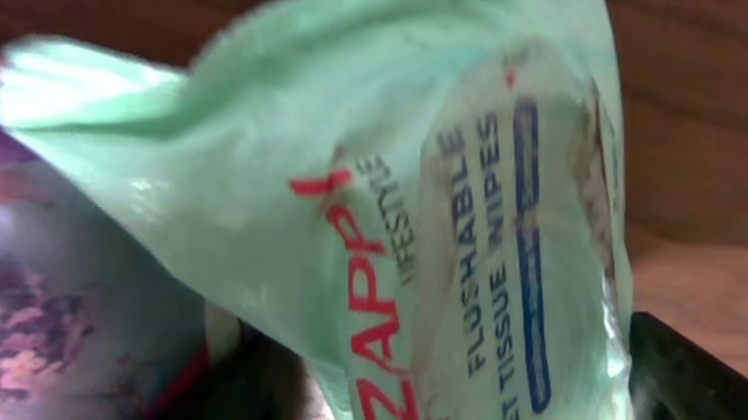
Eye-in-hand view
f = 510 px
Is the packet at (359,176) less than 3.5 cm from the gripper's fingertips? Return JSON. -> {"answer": false}
